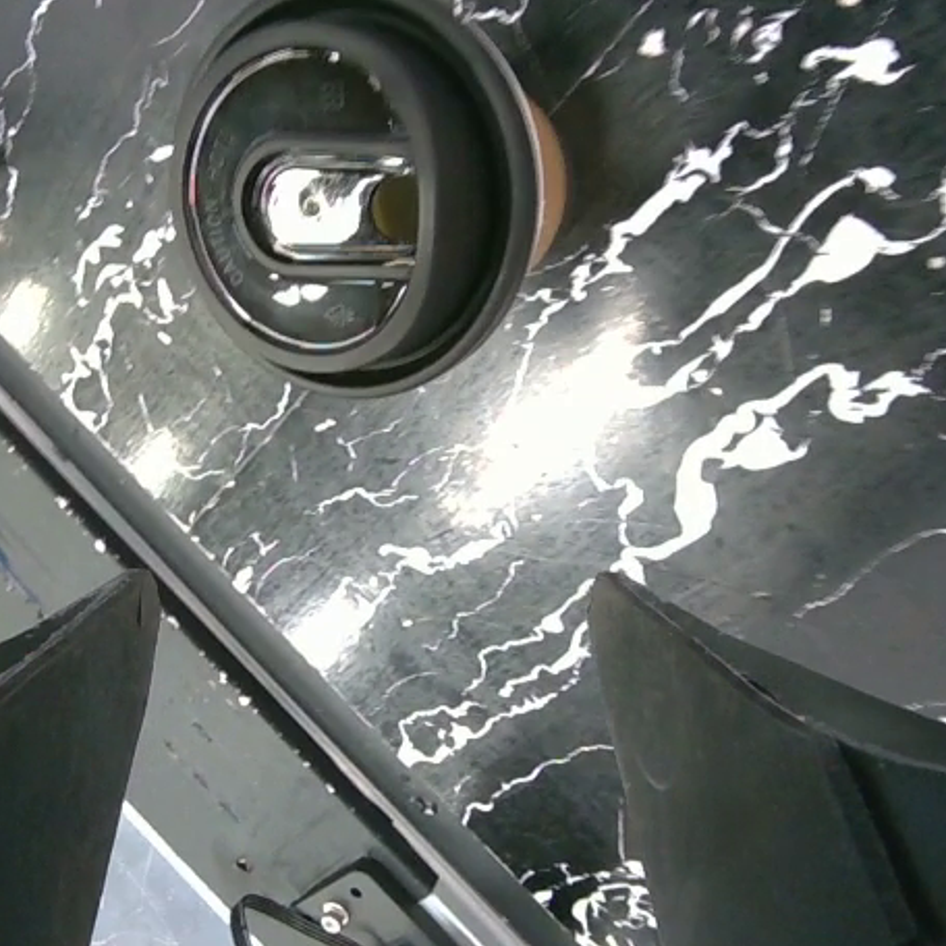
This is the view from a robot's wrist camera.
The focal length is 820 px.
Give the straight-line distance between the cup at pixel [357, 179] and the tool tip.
Roughly 8.3 cm
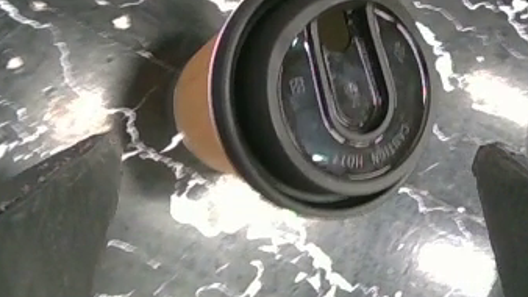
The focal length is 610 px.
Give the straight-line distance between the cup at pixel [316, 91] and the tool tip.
Roughly 5.1 cm
